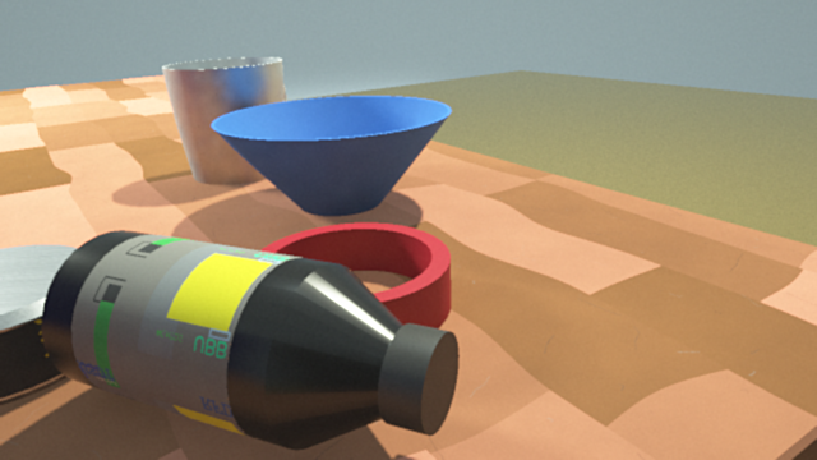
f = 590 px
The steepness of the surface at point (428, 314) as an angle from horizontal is 90 degrees.
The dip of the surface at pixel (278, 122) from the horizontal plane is 52 degrees.
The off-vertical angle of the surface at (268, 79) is 2 degrees.
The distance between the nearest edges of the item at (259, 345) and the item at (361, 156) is 10.8 centimetres.
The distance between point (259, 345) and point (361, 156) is 19.7 centimetres.
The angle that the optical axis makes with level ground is 21 degrees.
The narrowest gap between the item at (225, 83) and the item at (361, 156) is 1.2 centimetres.
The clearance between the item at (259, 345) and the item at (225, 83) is 23.3 centimetres.
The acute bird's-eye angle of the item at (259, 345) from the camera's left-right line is 24 degrees.
